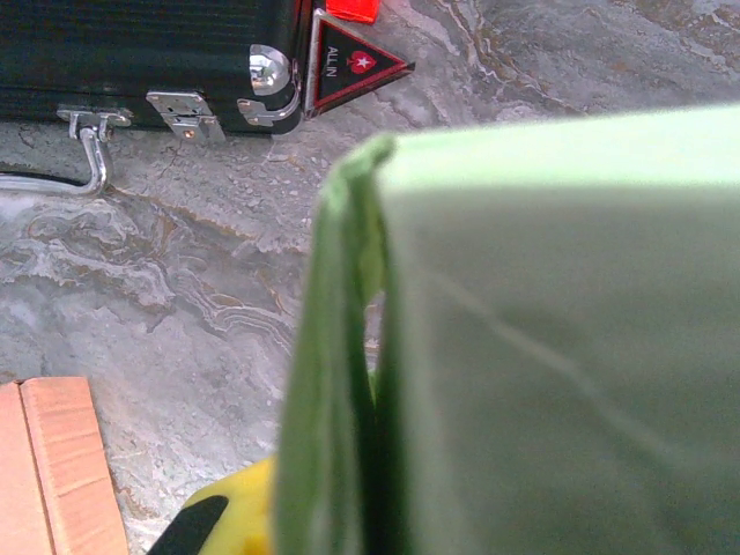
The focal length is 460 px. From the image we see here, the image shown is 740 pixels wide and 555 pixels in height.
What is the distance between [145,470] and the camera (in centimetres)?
22.0

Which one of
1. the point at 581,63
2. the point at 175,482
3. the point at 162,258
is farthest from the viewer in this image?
the point at 581,63

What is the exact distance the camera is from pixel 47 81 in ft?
0.669

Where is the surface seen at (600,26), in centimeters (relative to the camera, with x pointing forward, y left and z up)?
(27.7, -13.9, 15.6)

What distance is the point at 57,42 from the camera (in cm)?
19.5

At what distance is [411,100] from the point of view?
0.868ft

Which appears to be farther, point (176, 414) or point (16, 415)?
point (176, 414)

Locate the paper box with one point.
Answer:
(335,382)

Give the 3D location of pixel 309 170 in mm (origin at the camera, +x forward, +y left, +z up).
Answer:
(255, 37, 60)

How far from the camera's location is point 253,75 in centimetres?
19.8

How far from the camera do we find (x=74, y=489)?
190 millimetres

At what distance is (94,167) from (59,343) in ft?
0.307

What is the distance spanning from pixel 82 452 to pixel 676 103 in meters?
0.366

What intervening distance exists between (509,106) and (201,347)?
8.58 inches

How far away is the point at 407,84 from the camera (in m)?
0.267

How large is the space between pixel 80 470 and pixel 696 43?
405 millimetres

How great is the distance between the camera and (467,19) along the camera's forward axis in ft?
0.909

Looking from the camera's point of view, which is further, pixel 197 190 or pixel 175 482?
pixel 197 190
